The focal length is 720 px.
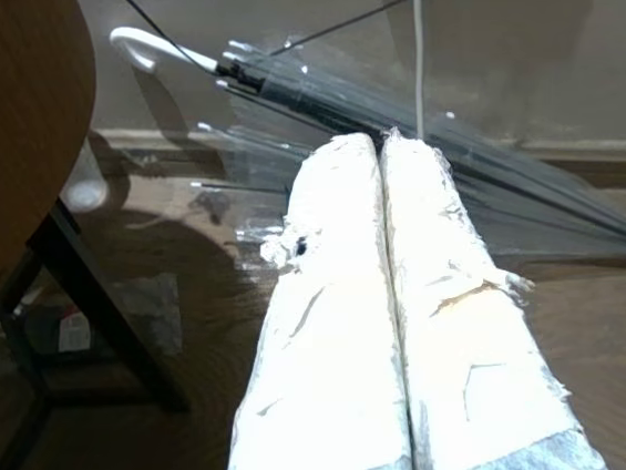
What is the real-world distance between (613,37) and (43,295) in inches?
27.94

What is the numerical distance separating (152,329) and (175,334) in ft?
0.090

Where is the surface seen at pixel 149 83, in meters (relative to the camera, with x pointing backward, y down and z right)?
(-0.837, -0.179, -0.193)

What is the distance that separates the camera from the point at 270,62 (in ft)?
2.502

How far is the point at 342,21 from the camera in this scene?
28.61 inches

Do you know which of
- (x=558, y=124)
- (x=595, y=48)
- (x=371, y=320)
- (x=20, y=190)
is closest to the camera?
(x=371, y=320)

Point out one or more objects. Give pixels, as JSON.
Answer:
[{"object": "folded clear umbrella", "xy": [468, 175]}]

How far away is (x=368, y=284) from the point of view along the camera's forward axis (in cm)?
8.9

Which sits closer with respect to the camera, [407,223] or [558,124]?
[407,223]

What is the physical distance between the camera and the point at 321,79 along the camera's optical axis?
0.773m

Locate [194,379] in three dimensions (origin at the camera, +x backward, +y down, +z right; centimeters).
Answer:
(-82.0, 16.3, -13.4)

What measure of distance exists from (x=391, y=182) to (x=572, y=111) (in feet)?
2.560

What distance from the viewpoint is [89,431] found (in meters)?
0.799

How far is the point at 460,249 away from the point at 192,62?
72.9 cm

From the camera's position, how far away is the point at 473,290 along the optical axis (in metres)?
0.088

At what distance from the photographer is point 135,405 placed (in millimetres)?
809

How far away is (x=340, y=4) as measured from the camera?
27.88 inches

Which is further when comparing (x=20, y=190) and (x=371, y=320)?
(x=20, y=190)
